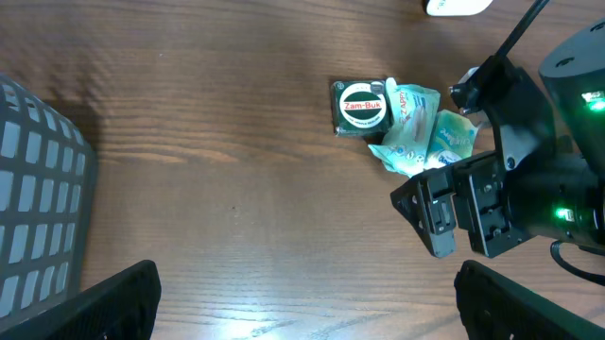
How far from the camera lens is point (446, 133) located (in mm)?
361

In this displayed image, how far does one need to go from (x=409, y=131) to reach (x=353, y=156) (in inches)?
2.84

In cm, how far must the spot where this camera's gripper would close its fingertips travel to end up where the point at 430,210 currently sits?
15.4

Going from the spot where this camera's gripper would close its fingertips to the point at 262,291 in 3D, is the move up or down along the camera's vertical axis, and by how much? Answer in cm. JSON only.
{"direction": "down", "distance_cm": 10.1}

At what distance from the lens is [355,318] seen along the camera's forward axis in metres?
0.348

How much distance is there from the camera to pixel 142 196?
0.346m

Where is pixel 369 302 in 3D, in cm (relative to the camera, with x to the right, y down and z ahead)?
(7.4, 15.2, 35.2)

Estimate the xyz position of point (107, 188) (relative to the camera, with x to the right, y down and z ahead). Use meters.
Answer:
(-0.223, 0.020, 0.343)

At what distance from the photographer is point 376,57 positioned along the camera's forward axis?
1.319 ft

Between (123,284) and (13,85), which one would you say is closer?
(123,284)

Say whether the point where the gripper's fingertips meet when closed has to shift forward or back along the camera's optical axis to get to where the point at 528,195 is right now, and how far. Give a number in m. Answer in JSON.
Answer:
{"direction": "forward", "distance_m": 0.102}

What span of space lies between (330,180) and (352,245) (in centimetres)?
8.0

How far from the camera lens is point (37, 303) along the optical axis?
0.253m

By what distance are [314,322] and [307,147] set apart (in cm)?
20.1

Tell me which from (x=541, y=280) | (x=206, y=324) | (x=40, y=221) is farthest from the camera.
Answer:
(x=541, y=280)

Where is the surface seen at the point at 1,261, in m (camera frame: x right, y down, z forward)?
(-0.203, 0.060, 0.204)

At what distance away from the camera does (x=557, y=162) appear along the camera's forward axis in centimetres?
19.2

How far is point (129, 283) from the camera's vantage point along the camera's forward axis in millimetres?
80

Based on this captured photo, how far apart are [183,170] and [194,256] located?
0.323 ft

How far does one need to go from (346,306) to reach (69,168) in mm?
314

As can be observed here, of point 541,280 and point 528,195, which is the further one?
point 541,280

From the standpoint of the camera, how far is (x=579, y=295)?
37.7 centimetres

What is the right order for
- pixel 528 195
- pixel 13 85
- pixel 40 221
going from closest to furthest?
pixel 528 195 < pixel 13 85 < pixel 40 221

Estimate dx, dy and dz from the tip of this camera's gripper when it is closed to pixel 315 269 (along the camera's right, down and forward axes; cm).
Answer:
(1.3, 7.9, 25.7)

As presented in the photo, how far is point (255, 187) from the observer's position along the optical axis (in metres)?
0.360

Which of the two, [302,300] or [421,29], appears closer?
[302,300]

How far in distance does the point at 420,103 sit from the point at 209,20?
28.2 centimetres
